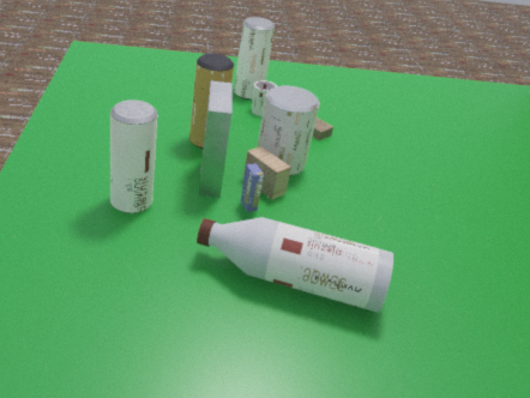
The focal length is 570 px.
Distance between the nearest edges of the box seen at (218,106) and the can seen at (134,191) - 6.2cm
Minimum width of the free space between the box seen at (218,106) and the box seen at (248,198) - 2.7cm
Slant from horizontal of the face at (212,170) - 90°
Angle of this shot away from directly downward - 54°
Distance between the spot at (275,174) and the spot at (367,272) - 20.4cm
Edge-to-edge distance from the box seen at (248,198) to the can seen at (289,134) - 7.1cm
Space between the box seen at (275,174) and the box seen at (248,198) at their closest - 2.6cm
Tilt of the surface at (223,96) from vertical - 90°
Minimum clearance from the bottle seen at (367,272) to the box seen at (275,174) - 10.4cm
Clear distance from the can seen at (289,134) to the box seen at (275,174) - 1.0cm
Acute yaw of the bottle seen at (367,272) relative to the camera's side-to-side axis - 13°
